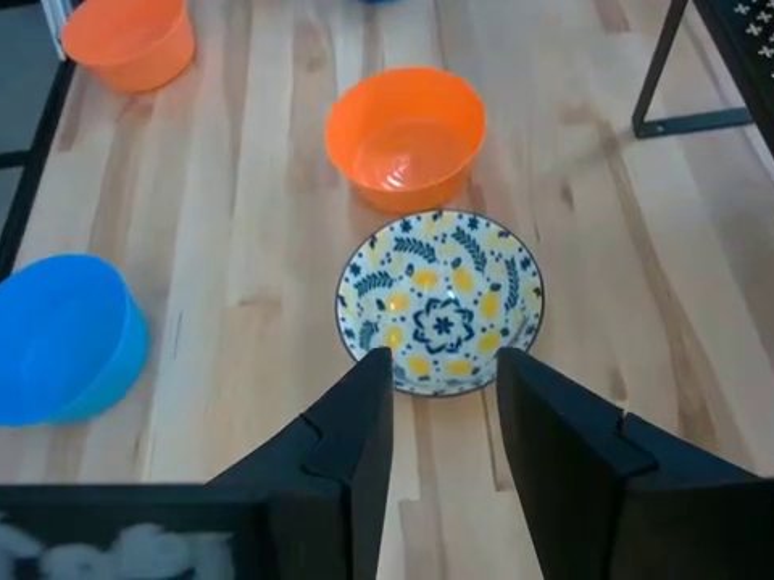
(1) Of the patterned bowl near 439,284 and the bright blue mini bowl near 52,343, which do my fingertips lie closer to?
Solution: The patterned bowl
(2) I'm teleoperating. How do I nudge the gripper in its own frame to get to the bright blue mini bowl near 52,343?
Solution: Left by 0.270 m, down by 0.117 m, forward by 0.245 m
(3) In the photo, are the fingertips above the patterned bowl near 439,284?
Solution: No
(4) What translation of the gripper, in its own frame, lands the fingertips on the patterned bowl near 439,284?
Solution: Right by 0.011 m, down by 0.067 m, forward by 0.236 m
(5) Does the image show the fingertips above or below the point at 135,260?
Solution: Below
